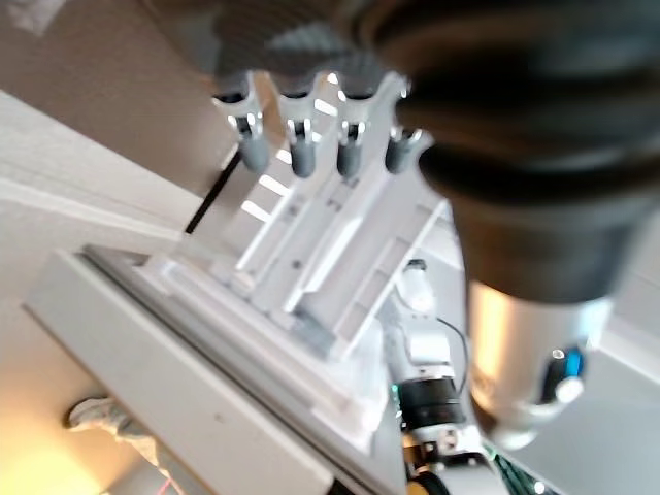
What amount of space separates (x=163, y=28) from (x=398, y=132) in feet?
0.340

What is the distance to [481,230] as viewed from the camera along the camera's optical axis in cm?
6.8

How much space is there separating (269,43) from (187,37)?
23 mm

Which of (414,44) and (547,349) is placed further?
(547,349)

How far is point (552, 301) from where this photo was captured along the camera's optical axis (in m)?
0.073

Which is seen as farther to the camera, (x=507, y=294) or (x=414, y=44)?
(x=507, y=294)

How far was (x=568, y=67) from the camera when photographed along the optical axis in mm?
45

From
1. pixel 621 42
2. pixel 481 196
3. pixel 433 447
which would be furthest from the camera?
pixel 433 447

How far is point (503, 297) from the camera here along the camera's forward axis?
7.7 centimetres

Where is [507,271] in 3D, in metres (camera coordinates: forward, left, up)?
(0.071, -0.038, -0.001)

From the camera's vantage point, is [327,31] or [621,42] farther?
[327,31]

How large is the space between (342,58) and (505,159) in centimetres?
4.1

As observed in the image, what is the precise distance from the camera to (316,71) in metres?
0.081

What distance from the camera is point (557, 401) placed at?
100 millimetres

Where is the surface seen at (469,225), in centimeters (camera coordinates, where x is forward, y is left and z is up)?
(7.0, -2.8, 0.9)

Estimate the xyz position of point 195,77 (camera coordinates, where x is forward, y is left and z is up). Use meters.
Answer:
(0.277, 0.121, 0.161)

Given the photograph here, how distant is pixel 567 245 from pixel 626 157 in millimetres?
17

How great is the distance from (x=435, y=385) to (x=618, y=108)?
394 mm

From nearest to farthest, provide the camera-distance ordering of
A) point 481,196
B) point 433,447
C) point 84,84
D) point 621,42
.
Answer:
point 621,42 < point 481,196 < point 84,84 < point 433,447

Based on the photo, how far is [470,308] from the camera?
90 mm

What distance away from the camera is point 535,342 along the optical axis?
0.084 meters

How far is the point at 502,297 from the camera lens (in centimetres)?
7.7

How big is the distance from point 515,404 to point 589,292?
0.172 ft
